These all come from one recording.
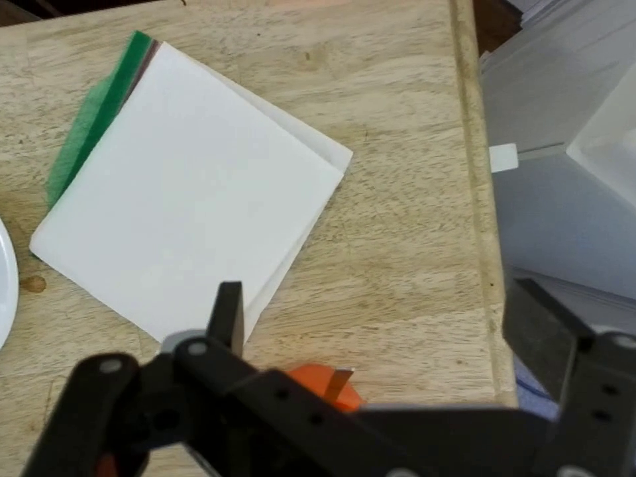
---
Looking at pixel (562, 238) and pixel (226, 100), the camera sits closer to pixel (226, 100).
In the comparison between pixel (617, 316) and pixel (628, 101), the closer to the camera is pixel (628, 101).
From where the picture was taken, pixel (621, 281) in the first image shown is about 25.1 inches away.
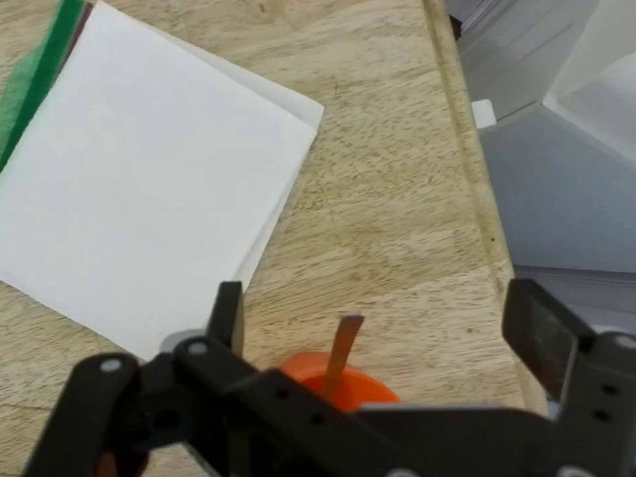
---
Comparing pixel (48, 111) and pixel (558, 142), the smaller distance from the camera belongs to pixel (48, 111).
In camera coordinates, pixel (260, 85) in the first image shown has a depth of 12.6 inches.
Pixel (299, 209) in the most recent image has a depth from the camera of 11.3 inches.
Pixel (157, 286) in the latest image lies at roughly 10.7 inches from the camera.
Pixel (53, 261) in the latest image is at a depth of 10.4 inches.
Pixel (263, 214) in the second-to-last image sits 12.5 inches from the camera.
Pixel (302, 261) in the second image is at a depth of 11.3 inches.
